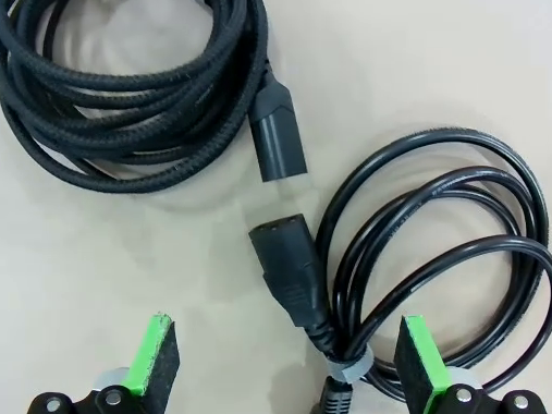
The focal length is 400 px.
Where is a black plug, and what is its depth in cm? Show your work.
Location: (290, 271)
Opposite edges: (267, 284), (320, 265)
Apparent size = √((320 − 267)² + (284 − 265)²) = 56 px
Actual size ≈ 2.3 cm
Depth = focal length × actual size ÷ apparent size = 400 × 2.3 ÷ 56 = 16.4 cm
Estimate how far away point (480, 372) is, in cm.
20.1
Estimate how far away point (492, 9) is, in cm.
14.7
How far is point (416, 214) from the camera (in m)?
0.17
